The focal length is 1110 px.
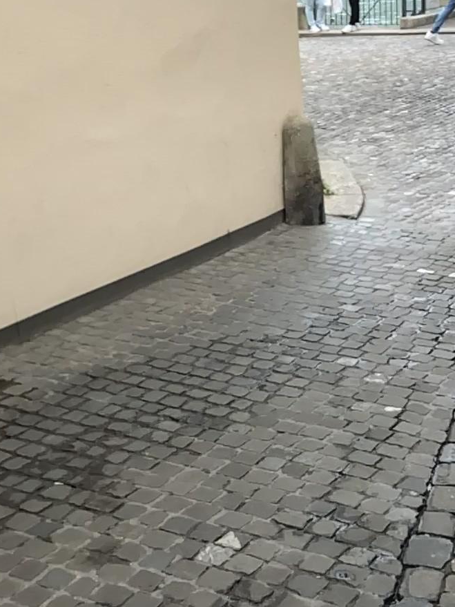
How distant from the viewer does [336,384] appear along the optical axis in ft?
14.6

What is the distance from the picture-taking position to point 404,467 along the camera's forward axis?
3.71 meters

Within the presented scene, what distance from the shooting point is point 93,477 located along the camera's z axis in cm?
371

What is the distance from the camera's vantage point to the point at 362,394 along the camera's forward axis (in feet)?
14.2

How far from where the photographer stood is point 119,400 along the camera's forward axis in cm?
436

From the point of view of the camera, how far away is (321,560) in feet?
10.3
